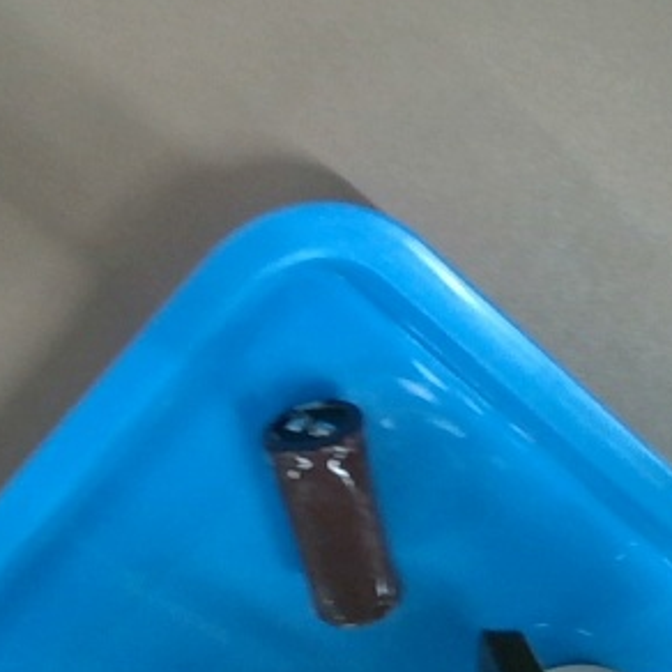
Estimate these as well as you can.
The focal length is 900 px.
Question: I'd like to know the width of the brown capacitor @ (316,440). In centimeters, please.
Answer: Around 2.3 centimeters.

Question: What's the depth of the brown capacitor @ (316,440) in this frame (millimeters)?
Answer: Around 244 millimeters.

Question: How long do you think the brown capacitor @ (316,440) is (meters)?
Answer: Around 0.066 meters.

